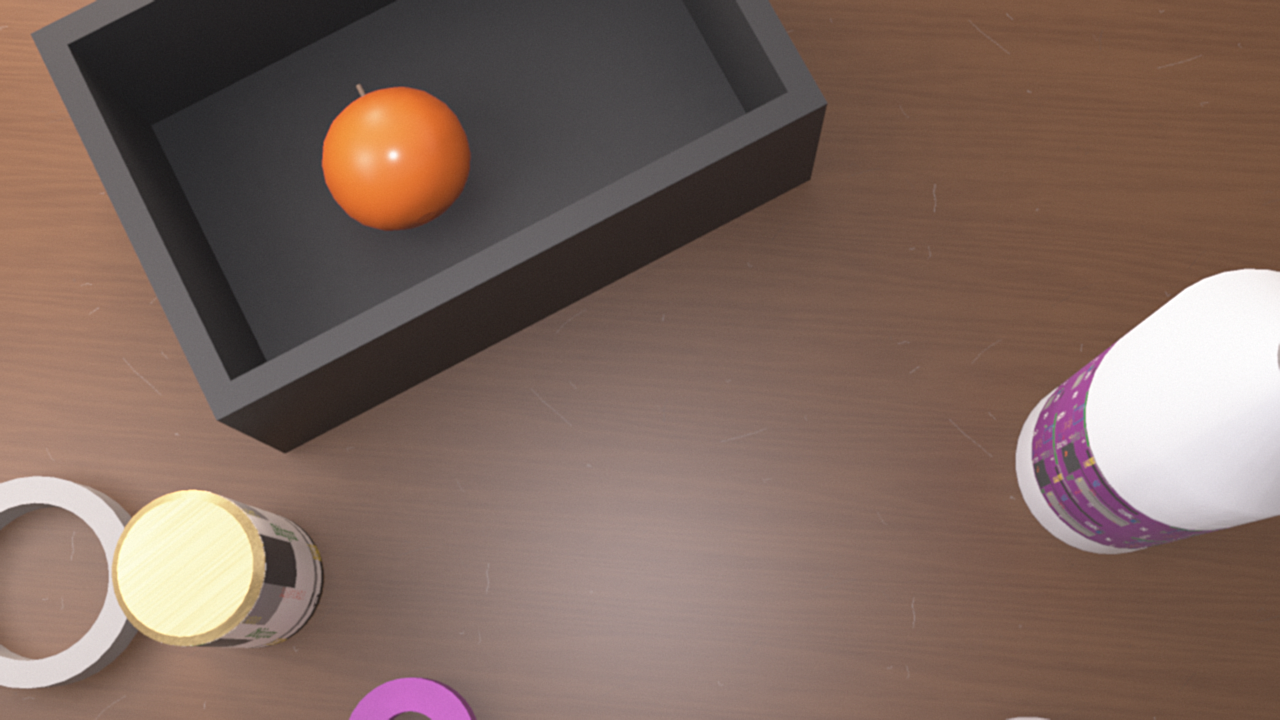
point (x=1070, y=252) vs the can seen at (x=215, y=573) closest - the can seen at (x=215, y=573)
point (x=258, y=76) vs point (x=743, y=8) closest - point (x=743, y=8)
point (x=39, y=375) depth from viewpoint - 85.2 centimeters
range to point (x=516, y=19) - 87.3 centimeters
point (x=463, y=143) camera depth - 81.4 centimeters
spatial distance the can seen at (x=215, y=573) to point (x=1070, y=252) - 44.3 centimeters
